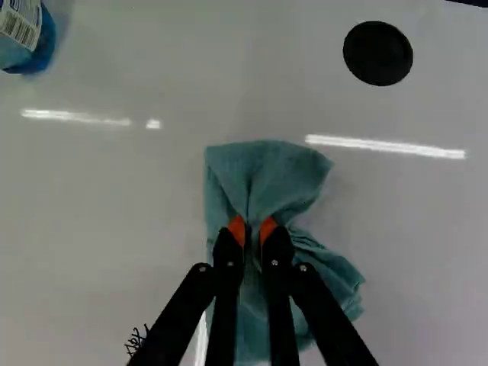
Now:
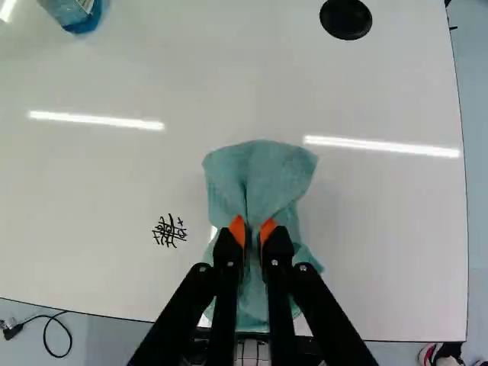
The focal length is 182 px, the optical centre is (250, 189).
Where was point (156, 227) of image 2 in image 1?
[129, 341]
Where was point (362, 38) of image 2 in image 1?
[398, 82]
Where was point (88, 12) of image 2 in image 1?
[33, 50]
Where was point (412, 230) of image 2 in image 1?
[450, 342]
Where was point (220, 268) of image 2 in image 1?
on the gripper
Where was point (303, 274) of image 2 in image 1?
on the gripper
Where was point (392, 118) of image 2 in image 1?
[434, 196]
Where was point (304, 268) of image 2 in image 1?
on the gripper
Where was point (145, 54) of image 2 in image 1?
[110, 104]
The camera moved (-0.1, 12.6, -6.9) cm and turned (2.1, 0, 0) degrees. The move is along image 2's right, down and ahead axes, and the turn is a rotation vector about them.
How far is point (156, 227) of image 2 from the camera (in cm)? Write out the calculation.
Same point in image 1: (129, 341)
Lens distortion: small
With the camera's turn undone = (129, 341) rotated by (-2.1, 0, 0) degrees = (125, 353)
Shift in y = 353 - 227 = 126 px
Pixels from centre = 353 - 189 = 164 px
Depth = (focal length · move down - pixels from centre · move ahead) / shift = (182 · 12.6 - 164 · (-6.9)) / 126 = (2293.2 - (-1131.6)) / 126 = 3424.8 / 126 = 27.2 cm
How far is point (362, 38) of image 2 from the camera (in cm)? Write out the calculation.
Same point in image 1: (398, 82)
Lens distortion: small
With the camera's turn undone = (398, 82) rotated by (-2.1, 0, 0) degrees = (395, 91)
Shift in y = 91 - 38 = 53 px
Pixels from centre = 91 - 189 = -98 px
Depth = (focal length · move down - pixels from centre · move ahead) / shift = (182 · 12.6 - (-98) · (-6.9)) / 53 = (2293.2 - 676.2) / 53 = 1617 / 53 = 30.5 cm
